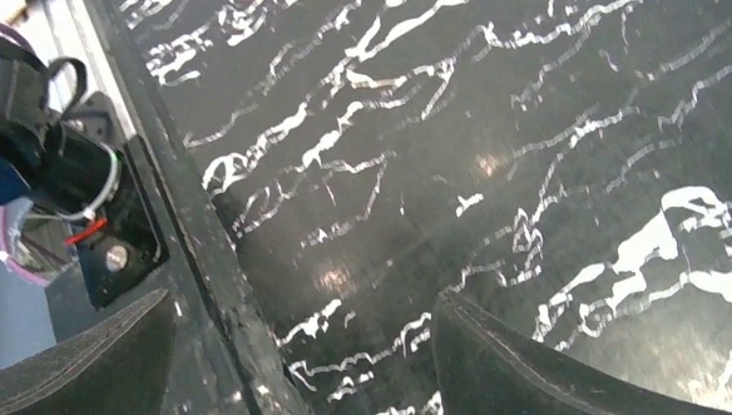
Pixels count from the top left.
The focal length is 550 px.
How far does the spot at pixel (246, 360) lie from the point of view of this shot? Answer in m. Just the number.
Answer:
0.317
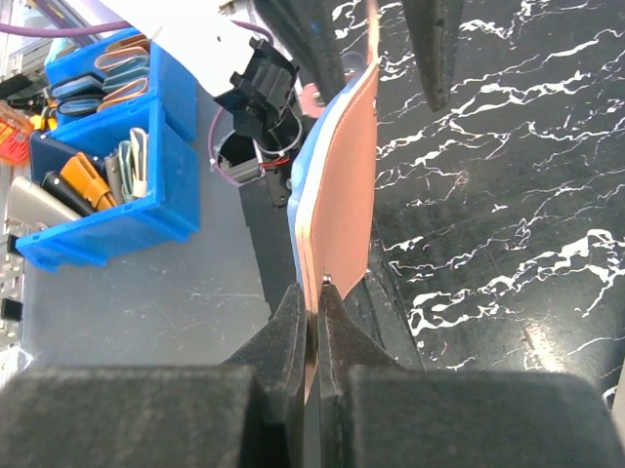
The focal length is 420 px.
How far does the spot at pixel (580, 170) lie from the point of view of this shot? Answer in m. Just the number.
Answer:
0.441
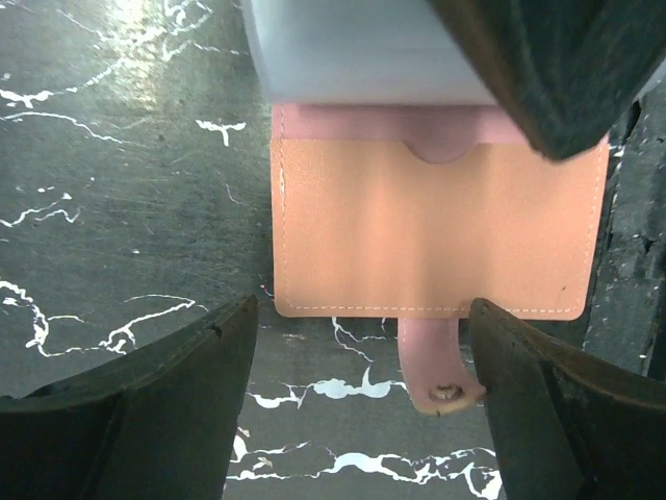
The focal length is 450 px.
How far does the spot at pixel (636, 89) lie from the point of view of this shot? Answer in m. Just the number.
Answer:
0.067
